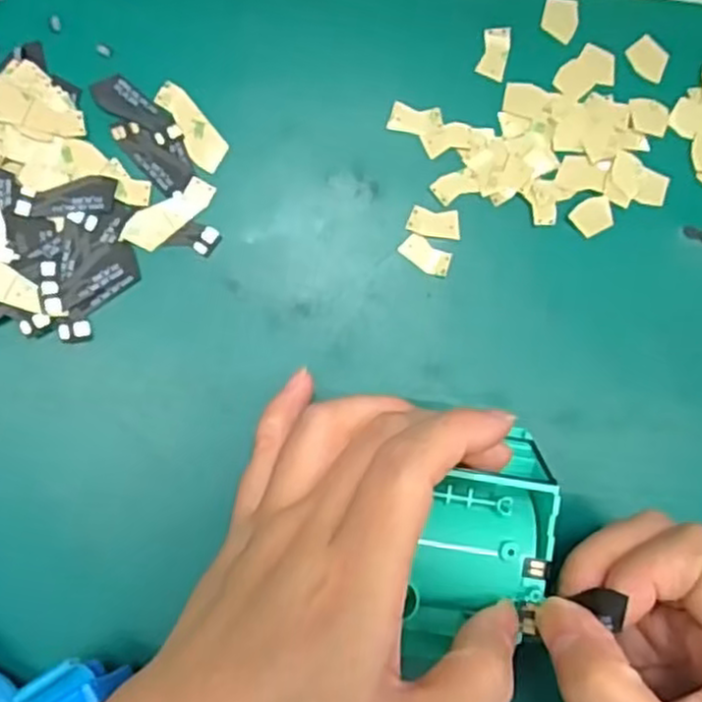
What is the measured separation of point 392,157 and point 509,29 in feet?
0.23

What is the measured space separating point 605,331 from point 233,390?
0.15 meters

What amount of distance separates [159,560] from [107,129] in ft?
0.54

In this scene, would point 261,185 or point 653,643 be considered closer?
point 653,643

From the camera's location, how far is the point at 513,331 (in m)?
0.29

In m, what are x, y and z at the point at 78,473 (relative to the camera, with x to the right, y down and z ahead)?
(-0.102, 0.046, 0.278)

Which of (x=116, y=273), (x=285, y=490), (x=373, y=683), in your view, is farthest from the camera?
(x=116, y=273)

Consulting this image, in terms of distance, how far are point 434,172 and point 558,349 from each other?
85 mm

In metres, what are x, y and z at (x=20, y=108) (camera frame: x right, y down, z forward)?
(-0.123, -0.090, 0.275)

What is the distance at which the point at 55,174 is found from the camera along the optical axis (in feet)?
0.91

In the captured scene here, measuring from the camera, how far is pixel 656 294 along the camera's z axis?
0.30 meters

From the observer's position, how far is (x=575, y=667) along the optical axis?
21.8 cm

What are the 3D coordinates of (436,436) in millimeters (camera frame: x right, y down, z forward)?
(25, 25, 216)

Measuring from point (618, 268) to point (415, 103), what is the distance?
0.10 metres

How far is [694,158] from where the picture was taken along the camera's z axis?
11.74 inches

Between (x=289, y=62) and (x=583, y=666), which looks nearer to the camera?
(x=583, y=666)

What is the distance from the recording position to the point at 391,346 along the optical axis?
282mm

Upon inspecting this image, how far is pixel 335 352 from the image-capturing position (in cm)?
28.0

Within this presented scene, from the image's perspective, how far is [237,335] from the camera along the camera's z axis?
0.921ft

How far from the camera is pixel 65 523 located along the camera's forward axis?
0.905 feet

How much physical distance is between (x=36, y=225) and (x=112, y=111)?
0.05m

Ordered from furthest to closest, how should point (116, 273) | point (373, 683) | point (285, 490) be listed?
point (116, 273)
point (285, 490)
point (373, 683)

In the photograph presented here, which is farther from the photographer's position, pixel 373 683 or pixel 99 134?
pixel 99 134
